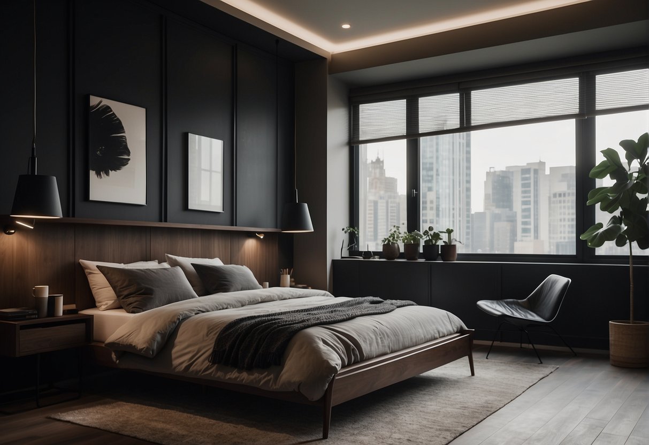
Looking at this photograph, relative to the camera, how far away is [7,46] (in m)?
3.86

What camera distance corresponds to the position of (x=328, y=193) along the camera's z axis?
6617mm

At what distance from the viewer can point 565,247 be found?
592 cm

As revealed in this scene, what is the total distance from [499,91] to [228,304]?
3.89m

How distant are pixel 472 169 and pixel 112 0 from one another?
398 centimetres

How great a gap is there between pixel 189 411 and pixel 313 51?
4143 millimetres

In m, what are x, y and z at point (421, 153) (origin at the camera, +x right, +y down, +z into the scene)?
(1.13, -0.80, 6.81)

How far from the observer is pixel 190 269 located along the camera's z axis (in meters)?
4.86

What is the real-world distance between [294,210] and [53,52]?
262 cm

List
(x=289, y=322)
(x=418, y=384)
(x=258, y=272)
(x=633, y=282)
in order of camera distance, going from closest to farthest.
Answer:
(x=289, y=322) < (x=418, y=384) < (x=633, y=282) < (x=258, y=272)

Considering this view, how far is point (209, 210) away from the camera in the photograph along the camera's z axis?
5.48 m

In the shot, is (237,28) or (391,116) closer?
(237,28)

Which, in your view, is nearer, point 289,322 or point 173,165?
point 289,322

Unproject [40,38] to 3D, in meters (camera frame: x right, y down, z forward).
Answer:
(-1.97, -1.28, 4.08)

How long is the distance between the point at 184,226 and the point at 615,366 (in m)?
3.85

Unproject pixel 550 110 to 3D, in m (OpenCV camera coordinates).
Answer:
(2.31, -1.15, 6.00)

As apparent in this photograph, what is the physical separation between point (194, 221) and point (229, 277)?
0.79 meters

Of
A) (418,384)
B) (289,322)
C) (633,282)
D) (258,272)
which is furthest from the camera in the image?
(258,272)

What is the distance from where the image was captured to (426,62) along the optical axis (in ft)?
20.3

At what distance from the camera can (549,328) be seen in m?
5.66

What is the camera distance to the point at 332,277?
21.9 feet

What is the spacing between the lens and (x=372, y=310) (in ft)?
13.3

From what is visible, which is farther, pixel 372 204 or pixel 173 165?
pixel 372 204
